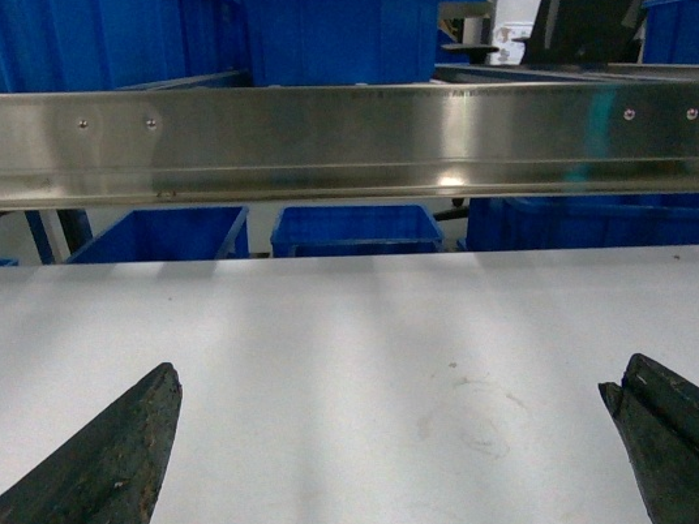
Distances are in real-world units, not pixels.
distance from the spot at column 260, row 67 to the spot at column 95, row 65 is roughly 418 mm
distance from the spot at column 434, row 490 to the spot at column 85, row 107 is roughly 393 mm
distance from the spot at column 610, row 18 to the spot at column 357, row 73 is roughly 1317 mm
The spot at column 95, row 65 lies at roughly 527 mm from the camera.
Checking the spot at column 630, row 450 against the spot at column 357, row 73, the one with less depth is the spot at column 630, row 450.
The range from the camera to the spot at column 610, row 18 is 1771 mm.
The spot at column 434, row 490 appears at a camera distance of 312 mm.
